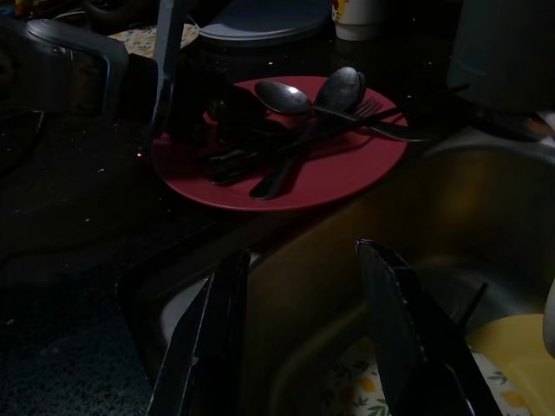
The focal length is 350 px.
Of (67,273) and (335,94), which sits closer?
(67,273)

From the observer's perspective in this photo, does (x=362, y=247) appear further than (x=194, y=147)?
No

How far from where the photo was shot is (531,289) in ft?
1.206

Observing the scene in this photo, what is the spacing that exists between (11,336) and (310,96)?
0.301 m

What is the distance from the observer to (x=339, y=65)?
436 millimetres

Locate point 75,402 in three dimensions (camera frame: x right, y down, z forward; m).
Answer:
(-0.097, 0.096, 0.166)

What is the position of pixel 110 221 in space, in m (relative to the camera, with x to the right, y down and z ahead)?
(-0.127, 0.015, 0.261)

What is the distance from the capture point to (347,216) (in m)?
0.301

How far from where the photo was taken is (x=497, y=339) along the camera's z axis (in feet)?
1.151

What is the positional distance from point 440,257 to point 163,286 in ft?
1.051

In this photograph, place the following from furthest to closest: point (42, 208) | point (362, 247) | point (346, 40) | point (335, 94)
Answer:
point (346, 40), point (335, 94), point (42, 208), point (362, 247)

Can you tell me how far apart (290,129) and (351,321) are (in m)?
0.222

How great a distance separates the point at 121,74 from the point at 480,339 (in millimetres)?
404

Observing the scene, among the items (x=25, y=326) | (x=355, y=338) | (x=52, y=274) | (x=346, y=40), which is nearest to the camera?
(x=25, y=326)

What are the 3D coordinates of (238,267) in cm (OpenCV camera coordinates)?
(-1.1, 1.8, 9.3)

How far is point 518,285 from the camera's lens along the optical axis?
0.377 metres

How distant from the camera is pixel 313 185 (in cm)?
25.4

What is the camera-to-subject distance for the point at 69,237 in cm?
25.1

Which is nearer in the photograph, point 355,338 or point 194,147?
point 194,147

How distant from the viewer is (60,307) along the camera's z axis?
0.207 metres

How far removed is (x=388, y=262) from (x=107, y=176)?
281 millimetres

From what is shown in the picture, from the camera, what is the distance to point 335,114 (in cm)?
31.0

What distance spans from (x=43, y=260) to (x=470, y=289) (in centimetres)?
41.7
